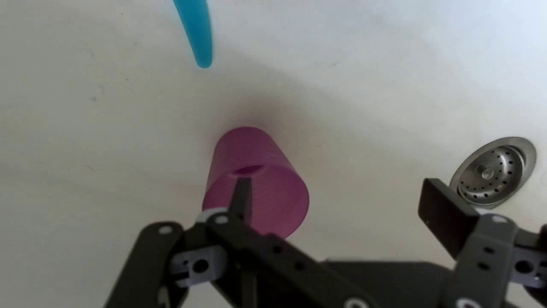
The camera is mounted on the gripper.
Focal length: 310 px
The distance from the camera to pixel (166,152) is 275 mm.
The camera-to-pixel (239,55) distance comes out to 245 mm.
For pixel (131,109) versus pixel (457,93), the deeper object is pixel (457,93).
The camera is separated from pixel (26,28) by 209 mm.
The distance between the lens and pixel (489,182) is 380 mm.
